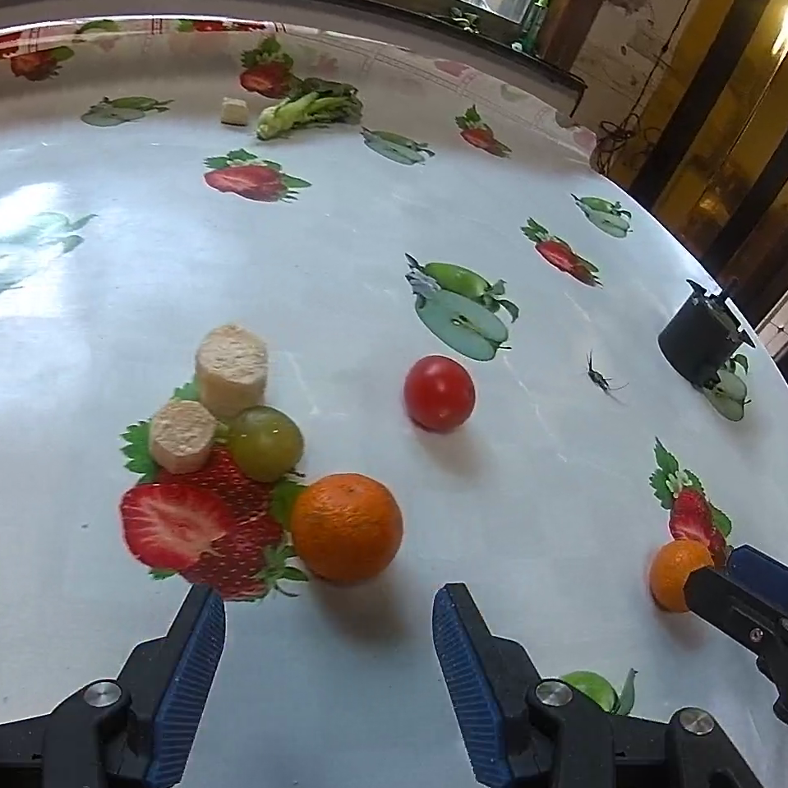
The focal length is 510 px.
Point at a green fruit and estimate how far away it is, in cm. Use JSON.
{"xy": [263, 443], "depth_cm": 17.1}
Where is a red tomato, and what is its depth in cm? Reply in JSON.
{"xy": [436, 391], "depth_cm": 20.3}
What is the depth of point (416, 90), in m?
0.48
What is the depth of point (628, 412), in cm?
27.2
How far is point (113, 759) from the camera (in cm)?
6.4
